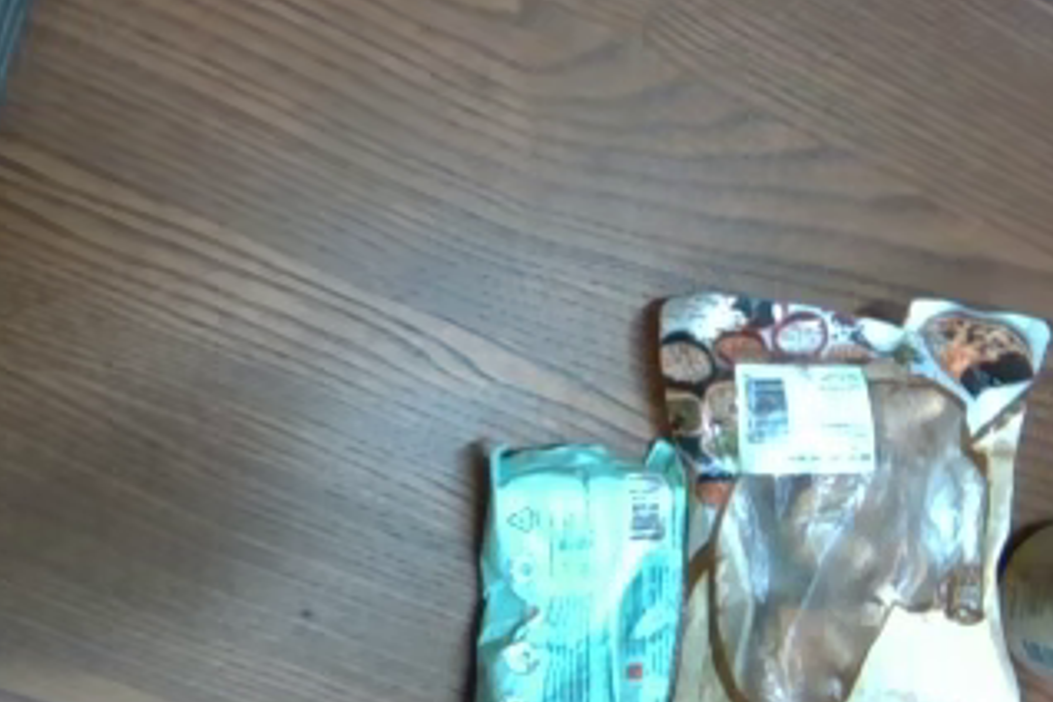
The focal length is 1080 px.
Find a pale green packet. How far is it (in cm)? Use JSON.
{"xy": [587, 508], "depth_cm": 38.2}
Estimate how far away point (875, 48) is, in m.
0.420
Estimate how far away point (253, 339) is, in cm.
37.9
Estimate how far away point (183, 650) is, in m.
0.381
